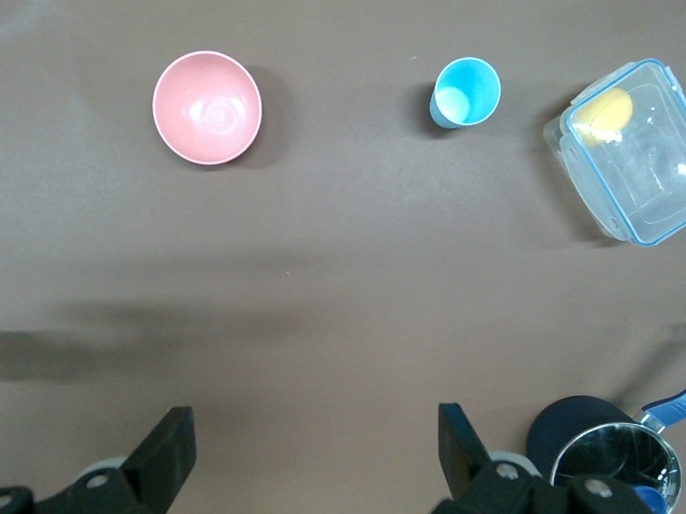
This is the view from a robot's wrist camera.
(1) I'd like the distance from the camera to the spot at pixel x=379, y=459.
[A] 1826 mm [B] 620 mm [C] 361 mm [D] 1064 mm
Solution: B
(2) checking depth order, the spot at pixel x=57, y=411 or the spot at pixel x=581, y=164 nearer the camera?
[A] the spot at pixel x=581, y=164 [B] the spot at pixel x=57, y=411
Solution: A
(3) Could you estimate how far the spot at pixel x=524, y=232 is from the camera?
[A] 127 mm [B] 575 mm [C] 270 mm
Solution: B
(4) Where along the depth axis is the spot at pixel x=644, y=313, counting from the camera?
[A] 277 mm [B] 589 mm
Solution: B
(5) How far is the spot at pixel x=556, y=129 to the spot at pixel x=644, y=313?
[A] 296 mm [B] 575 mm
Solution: A
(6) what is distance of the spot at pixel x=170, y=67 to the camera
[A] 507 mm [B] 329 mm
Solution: A
